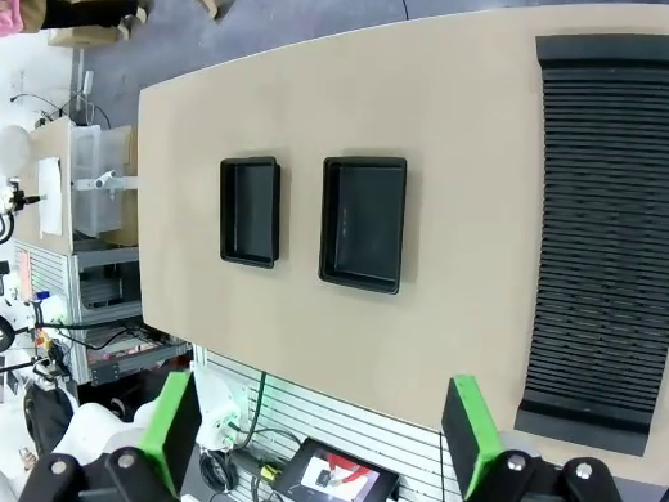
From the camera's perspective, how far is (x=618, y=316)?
1.533 feet

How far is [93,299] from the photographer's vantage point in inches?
93.75

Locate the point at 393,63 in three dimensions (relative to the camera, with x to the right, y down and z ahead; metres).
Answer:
(0.087, -0.272, 0.631)

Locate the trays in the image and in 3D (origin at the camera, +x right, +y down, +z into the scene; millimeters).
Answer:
(363, 223), at (44, -42, 693)

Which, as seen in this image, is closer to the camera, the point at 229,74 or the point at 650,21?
the point at 650,21

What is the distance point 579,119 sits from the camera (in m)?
0.47

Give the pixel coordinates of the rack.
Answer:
(605,225)

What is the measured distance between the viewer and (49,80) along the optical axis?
2.96 meters

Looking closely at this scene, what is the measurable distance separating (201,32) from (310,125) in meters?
1.83

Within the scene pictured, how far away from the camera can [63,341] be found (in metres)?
1.85

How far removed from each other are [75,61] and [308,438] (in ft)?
11.55

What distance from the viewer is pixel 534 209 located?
538mm

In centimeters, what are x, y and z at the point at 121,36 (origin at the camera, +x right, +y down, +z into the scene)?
(-144.5, -148.1, 268.7)

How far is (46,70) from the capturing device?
2912 millimetres

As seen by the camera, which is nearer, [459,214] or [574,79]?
[574,79]

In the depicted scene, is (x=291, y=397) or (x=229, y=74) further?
(x=291, y=397)

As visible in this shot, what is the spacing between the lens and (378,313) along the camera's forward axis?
69.3cm

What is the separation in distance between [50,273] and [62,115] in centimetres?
187.3

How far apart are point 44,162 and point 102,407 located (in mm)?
1440
